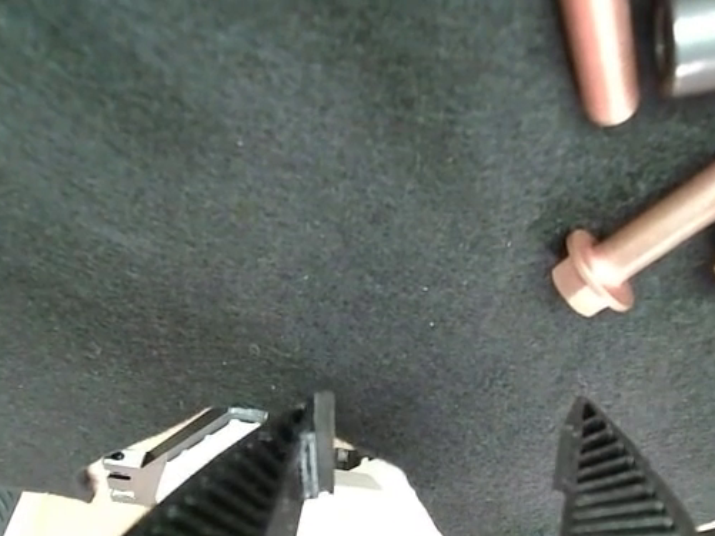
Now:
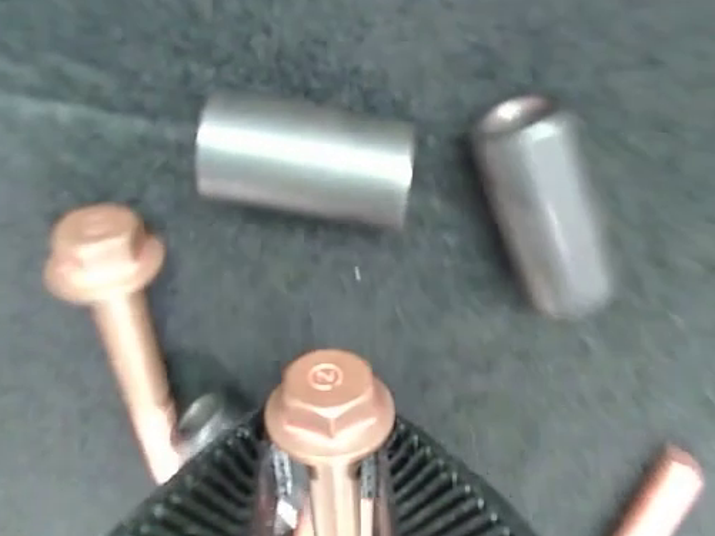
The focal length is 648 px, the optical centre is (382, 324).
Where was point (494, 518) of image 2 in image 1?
on the gripper
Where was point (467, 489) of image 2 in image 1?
on the gripper
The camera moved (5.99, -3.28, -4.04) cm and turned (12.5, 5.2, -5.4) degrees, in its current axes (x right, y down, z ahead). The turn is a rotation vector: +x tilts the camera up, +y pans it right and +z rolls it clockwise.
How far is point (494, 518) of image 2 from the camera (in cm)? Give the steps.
Same point in image 1: it moves with the camera, so can't triangulate
Depth by eye ≈ 9.6 cm
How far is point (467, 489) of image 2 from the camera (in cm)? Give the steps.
Same point in image 1: it moves with the camera, so can't triangulate
Depth by eye ≈ 10.2 cm
